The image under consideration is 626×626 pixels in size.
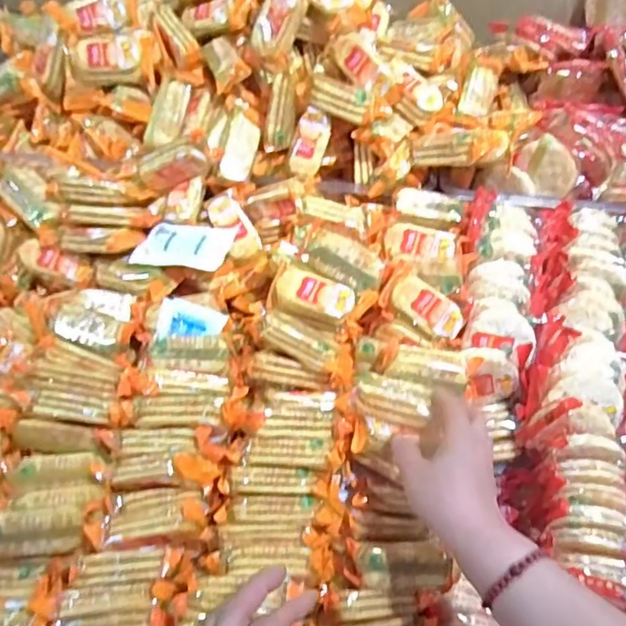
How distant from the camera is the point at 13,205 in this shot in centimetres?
60.8

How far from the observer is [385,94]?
0.626 metres

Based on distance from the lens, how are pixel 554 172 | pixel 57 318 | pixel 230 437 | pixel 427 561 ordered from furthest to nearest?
pixel 554 172, pixel 57 318, pixel 230 437, pixel 427 561

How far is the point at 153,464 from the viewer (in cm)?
45.8

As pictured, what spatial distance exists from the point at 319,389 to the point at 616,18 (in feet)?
1.958

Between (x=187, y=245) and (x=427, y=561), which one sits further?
(x=187, y=245)

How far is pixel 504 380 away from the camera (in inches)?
20.69

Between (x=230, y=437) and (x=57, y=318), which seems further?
(x=57, y=318)

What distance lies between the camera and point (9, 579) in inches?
16.41

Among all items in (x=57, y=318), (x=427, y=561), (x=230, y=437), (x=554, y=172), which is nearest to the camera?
(x=427, y=561)

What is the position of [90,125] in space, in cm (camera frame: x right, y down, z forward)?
(-24.5, -20.3, 66.4)

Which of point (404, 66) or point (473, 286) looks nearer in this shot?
point (473, 286)

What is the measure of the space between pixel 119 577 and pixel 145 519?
46 millimetres

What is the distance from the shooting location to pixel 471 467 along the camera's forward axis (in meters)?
0.402

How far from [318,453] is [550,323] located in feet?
0.854

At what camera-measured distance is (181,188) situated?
24.10 inches

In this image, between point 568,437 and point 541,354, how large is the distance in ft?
0.296

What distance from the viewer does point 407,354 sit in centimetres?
50.6

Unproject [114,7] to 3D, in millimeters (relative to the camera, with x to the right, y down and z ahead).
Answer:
(-219, -337, 684)

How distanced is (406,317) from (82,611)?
0.365 meters

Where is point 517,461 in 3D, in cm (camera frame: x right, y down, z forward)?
(20.4, 14.9, 52.8)

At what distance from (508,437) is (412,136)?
13.95 inches

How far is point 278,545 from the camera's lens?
43.1 cm
